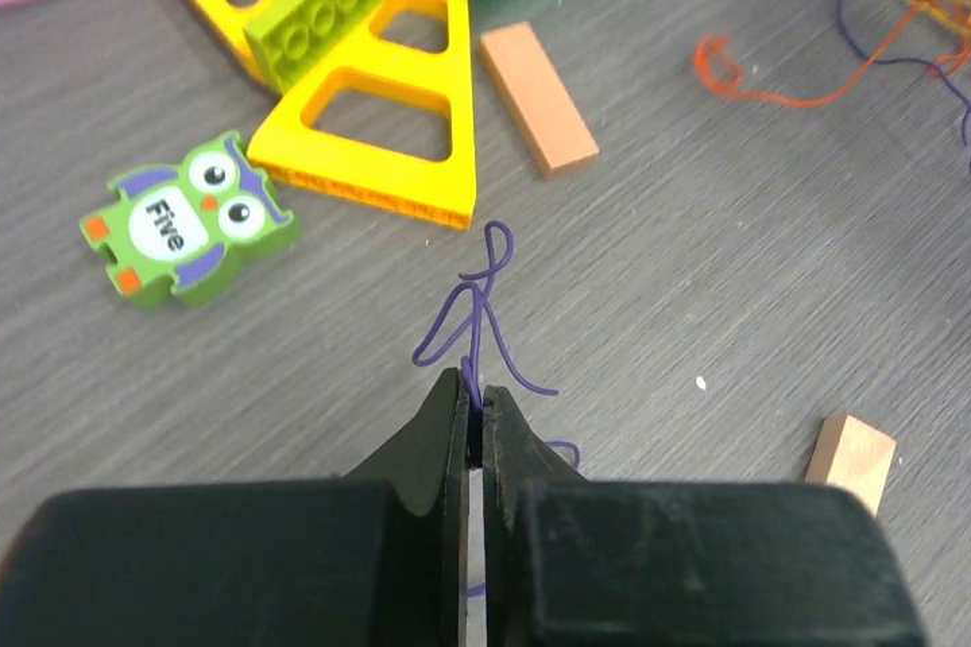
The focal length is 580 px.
<question>What is the distance that the fingertips are from the owl block @ (197, 219)? Round it. Use a full sentence.</question>
<answer>The owl block @ (197, 219) lies roughly 0.14 meters from the fingertips.</answer>
<question>In this image, how far are the gripper's fingertips from the green brick @ (297, 30)? Round it. Use a full sentence.</question>
<answer>The separation between the fingertips and the green brick @ (297, 30) measures 0.18 meters.</answer>
